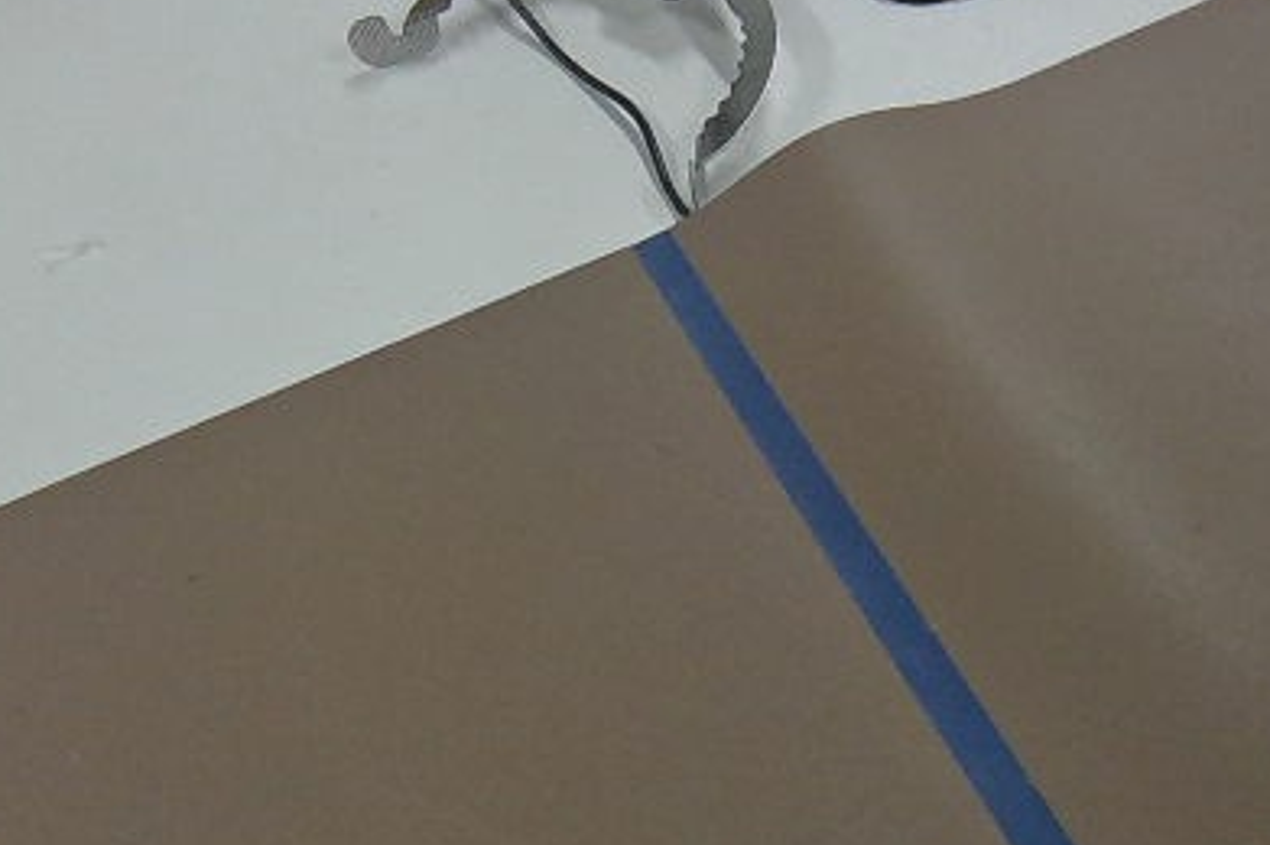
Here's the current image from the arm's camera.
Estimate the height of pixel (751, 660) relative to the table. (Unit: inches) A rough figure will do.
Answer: Its height is 0 inches.
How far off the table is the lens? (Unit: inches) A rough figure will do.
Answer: It's 11 inches up.
